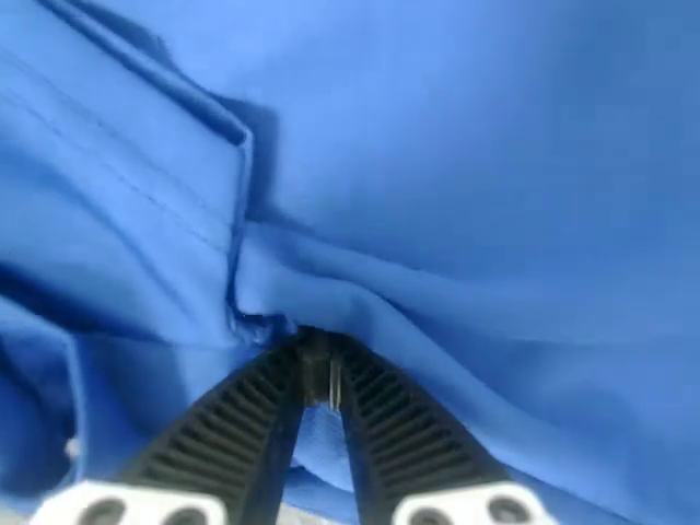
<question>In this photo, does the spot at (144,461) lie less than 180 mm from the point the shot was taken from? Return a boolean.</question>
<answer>True</answer>
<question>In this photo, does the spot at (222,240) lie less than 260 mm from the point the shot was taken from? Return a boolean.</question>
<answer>True</answer>
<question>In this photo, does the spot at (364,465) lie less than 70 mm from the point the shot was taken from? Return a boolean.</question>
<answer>False</answer>
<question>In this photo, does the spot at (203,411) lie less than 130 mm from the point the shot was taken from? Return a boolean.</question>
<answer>True</answer>
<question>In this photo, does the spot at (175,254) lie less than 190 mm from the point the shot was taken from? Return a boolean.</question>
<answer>True</answer>
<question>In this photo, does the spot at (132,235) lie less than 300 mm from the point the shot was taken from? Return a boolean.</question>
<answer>True</answer>
